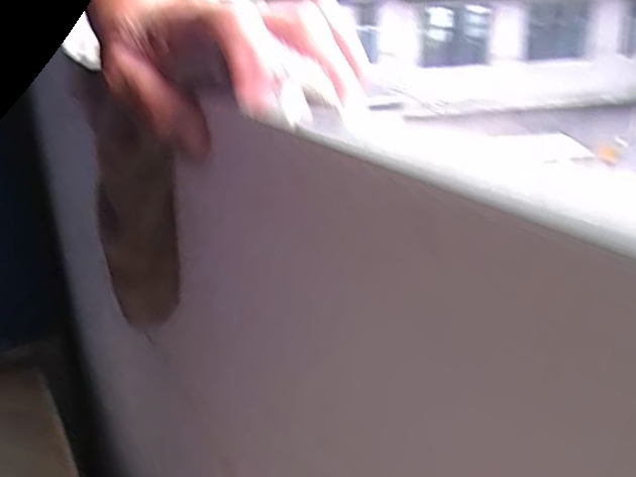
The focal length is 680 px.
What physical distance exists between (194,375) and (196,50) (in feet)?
0.780

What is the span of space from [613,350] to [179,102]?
0.217 m

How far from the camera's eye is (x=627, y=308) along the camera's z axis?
0.388 feet

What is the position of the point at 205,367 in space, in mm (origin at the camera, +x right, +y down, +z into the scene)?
(-70, 80, 422)

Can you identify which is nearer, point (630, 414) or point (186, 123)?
point (630, 414)

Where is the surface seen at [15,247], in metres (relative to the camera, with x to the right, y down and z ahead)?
(-0.508, 0.014, 1.140)

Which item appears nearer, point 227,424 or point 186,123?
point 186,123

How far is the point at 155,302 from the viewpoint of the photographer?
402mm

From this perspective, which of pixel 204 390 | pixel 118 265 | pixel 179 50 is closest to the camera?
pixel 179 50

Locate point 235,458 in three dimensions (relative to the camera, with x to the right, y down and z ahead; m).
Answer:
(-0.047, 0.126, 0.390)

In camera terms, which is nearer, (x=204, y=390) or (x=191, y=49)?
(x=191, y=49)

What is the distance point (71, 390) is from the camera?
116.3cm

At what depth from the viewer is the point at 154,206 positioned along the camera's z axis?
0.371 metres

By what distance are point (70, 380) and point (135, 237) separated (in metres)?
0.908

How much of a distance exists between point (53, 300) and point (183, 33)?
107.7cm

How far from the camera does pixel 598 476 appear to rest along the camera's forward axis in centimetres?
16.3

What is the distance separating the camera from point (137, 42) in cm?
30.8

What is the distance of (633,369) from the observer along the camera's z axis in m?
0.132

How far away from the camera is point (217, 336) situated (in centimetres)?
39.0

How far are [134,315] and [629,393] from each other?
322 mm

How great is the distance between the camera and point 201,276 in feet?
1.248

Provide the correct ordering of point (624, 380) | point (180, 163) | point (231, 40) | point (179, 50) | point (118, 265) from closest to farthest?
point (624, 380) → point (231, 40) → point (179, 50) → point (180, 163) → point (118, 265)

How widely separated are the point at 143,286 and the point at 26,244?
91.6 cm
